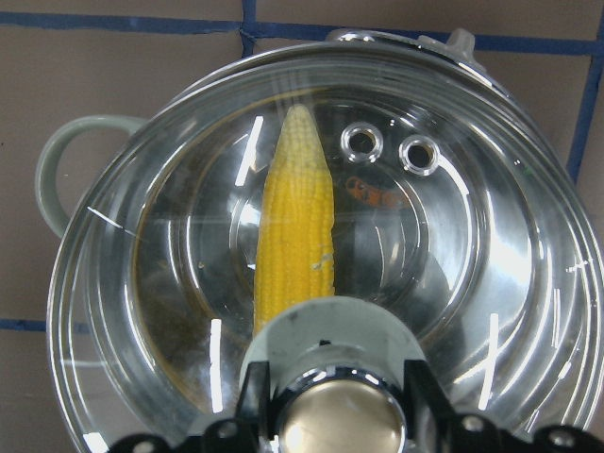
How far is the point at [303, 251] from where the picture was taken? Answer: 248 millimeters
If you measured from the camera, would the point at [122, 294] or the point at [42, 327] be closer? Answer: The point at [122, 294]
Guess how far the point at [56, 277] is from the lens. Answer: 183 millimeters
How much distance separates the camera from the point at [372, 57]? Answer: 179 millimeters
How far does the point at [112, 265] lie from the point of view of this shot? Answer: 210 millimeters
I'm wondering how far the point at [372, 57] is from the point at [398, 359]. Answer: 119 millimeters
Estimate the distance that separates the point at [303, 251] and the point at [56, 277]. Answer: 122 millimeters
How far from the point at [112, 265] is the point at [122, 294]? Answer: 17 millimeters
